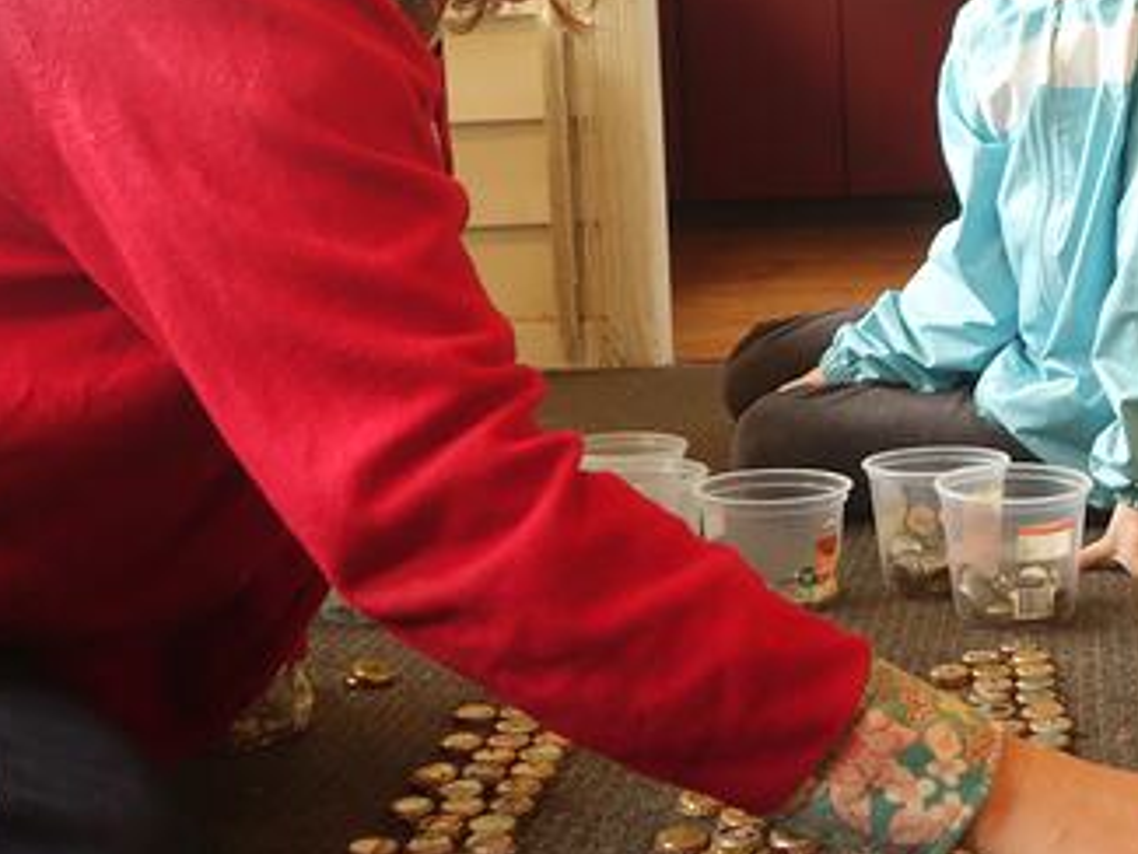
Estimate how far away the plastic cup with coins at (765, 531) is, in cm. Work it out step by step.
Edges: (699, 524), (845, 524)
True span ≈ 12.3 cm
Span in pixels = 845 − 699 = 146 px
Focal length ≈ 2160 px
Distance from the camera = focal length × true span ÷ span in pixels = 2160 × 12.3 ÷ 146 = 182.0 cm
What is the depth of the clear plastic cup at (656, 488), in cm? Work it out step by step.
Edges: (582, 459), (702, 528)
True span ≈ 11.9 cm
Span in pixels = √((702 − 582)² + (528 − 459)²) = 138 px
Distance from the camera = focal length × true span ÷ span in pixels = 2160 × 11.9 ÷ 138 = 186.3 cm
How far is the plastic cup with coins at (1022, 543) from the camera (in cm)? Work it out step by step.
Edges: (1012, 462), (1012, 623)
True span ≈ 12.9 cm
Span in pixels = 623 − 462 = 161 px
Distance from the camera = focal length × true span ÷ span in pixels = 2160 × 12.9 ÷ 161 = 173.1 cm
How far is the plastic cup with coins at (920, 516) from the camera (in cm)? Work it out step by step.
Edges: (935, 445), (935, 593)
True span ≈ 12.7 cm
Span in pixels = 593 − 445 = 148 px
Distance from the camera = focal length × true span ÷ span in pixels = 2160 × 12.7 ÷ 148 = 185.4 cm
